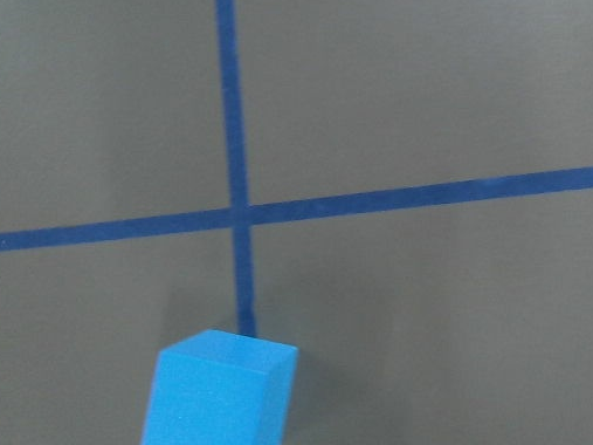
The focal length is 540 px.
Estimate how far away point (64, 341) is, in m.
0.288
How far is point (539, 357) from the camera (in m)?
0.250
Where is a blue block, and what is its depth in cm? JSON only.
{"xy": [222, 383], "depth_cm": 22.1}
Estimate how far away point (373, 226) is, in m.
0.264
